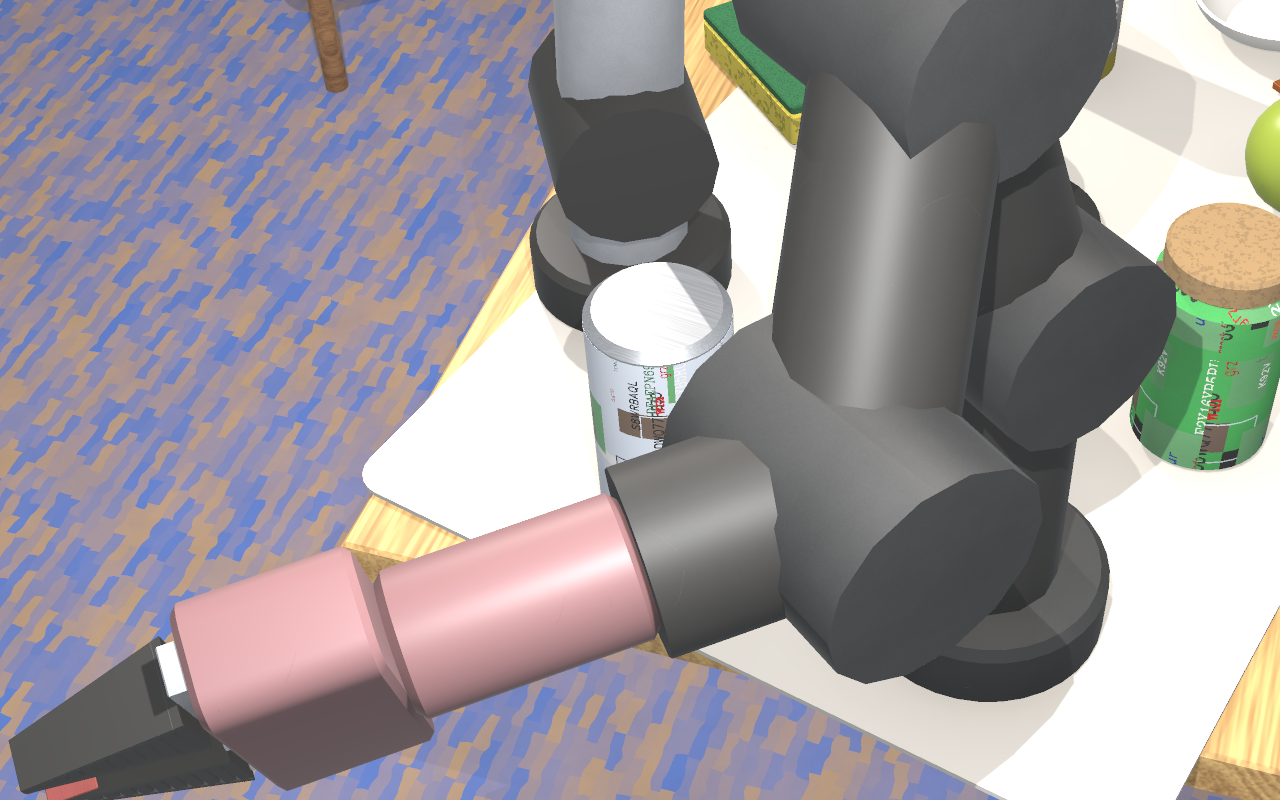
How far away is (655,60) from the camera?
2.984 ft

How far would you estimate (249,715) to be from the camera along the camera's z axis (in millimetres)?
539

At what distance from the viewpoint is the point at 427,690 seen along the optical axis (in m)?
0.58

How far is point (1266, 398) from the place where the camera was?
888 millimetres

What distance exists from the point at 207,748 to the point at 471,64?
1.87 metres

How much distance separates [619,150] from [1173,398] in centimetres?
28.3

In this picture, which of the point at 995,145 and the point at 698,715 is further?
the point at 698,715

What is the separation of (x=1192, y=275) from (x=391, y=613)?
427 mm

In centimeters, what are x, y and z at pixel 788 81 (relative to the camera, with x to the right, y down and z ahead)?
(8.5, -18.2, 110.7)

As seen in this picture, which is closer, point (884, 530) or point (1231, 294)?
point (884, 530)

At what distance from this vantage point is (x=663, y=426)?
847mm

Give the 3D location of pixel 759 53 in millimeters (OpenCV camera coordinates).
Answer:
(70, -202, 1127)

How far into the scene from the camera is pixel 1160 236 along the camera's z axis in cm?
103.7

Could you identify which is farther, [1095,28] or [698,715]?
[698,715]

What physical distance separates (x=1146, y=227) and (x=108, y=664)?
3.572ft

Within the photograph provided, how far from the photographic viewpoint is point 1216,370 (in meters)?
0.86

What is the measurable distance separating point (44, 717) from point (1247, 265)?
53.8 centimetres

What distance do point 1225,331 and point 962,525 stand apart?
1.069 feet

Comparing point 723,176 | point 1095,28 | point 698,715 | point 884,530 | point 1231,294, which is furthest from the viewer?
point 698,715

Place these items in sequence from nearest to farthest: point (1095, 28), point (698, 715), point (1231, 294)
point (1095, 28) < point (1231, 294) < point (698, 715)

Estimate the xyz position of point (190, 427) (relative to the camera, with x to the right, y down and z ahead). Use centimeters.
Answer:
(-45.6, 2.8, 196.1)

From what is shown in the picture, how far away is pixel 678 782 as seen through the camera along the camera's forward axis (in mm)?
1630

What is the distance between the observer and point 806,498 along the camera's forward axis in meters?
0.57
